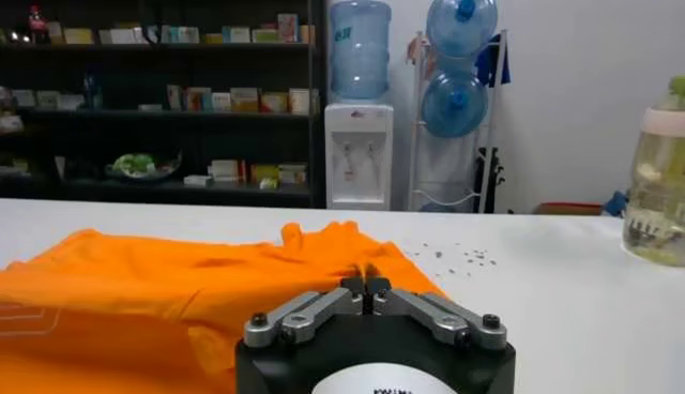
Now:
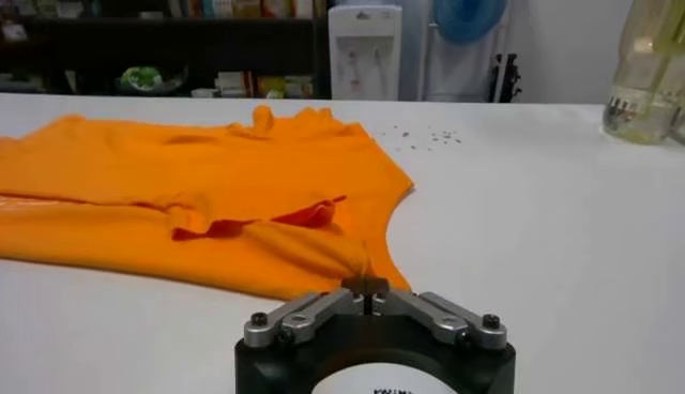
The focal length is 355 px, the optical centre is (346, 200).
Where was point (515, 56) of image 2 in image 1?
[497, 149]
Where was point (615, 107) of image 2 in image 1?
[638, 230]
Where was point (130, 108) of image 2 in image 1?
[145, 219]
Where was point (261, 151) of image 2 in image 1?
[298, 278]
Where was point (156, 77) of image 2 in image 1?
[150, 165]
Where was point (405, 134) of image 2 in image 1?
[438, 254]
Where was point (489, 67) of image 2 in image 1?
[473, 158]
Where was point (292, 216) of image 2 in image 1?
hidden
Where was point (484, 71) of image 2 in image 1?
[468, 161]
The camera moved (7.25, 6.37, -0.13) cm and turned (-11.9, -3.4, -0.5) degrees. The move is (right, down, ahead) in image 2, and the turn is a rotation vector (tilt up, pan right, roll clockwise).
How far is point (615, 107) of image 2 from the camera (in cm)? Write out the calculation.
Same point in image 1: (638, 230)
Lens distortion: small
Without the rotation = (638, 230) rotated by (11.9, 3.4, 0.5) degrees = (676, 158)
Shift in x = 676 - 615 = 61 px
Pixels from centre = 676 - 346 = 330 px
Depth = (focal length · move right - pixels from centre · move ahead) / shift = (355 · 7.25 - 330 · (-0.13)) / 61 = (2573.75 - (-42.9)) / 61 = 2616.65 / 61 = 42.9 cm
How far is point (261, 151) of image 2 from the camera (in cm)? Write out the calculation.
Same point in image 1: (298, 278)
Lens distortion: small
Without the rotation = (298, 278) rotated by (11.9, 3.4, 0.5) degrees = (320, 202)
Shift in x = 320 - 261 = 59 px
Pixels from centre = 320 - 346 = -26 px
Depth = (focal length · move right - pixels from centre · move ahead) / shift = (355 · 7.25 - (-26) · (-0.13)) / 59 = (2573.75 - 3.38) / 59 = 2570.37 / 59 = 43.6 cm
